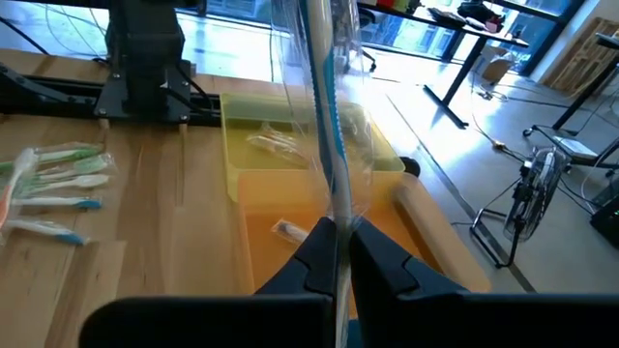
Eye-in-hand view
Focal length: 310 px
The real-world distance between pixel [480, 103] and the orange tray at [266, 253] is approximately 3.71 m.
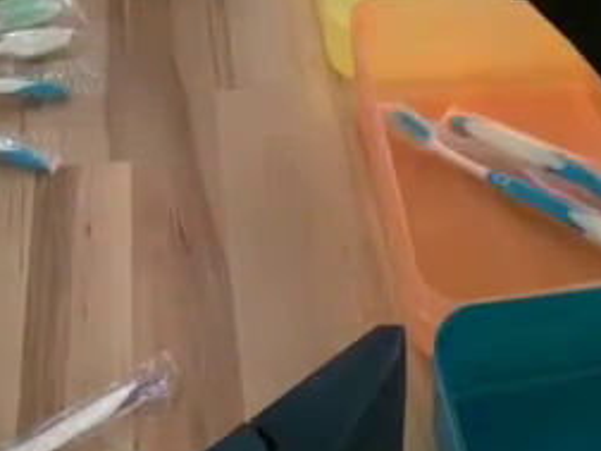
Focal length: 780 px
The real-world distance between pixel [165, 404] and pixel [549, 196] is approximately 0.21 m.
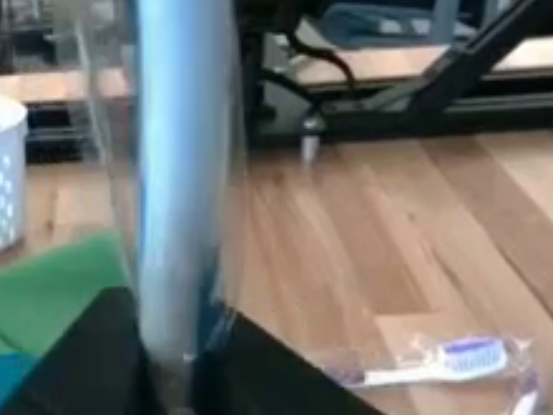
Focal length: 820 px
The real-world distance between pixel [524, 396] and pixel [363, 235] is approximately 0.16 m.
